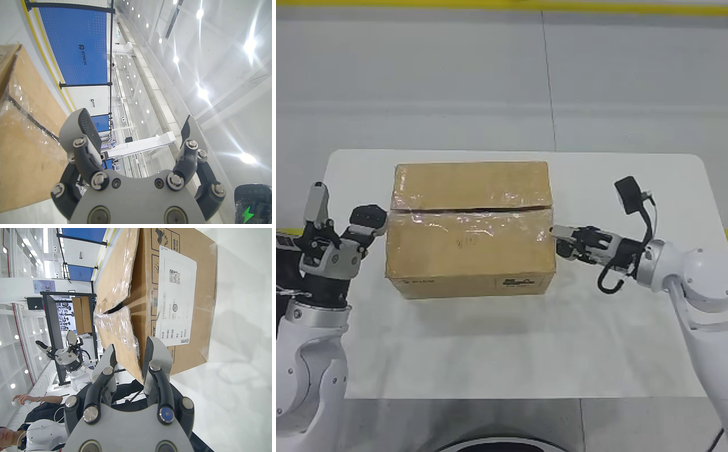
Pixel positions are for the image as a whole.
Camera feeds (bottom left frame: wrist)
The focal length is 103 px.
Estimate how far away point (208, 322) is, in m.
0.194
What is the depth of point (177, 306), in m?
0.148
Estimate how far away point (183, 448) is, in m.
0.043
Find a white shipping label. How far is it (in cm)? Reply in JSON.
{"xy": [177, 296], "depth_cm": 14.4}
